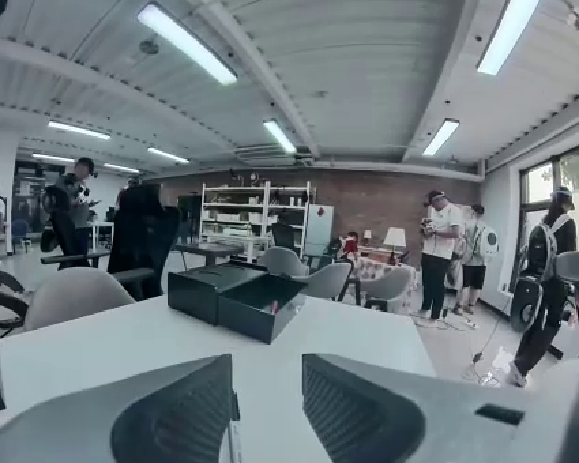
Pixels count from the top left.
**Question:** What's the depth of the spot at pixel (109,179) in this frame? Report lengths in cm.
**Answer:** 433.5 cm

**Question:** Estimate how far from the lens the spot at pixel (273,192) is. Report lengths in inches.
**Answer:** 190.2 in

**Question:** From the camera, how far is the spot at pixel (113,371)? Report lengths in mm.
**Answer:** 168 mm

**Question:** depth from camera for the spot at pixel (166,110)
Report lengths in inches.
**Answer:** 112.0 in

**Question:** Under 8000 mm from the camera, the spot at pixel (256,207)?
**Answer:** yes

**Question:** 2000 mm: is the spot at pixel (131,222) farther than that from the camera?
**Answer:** no

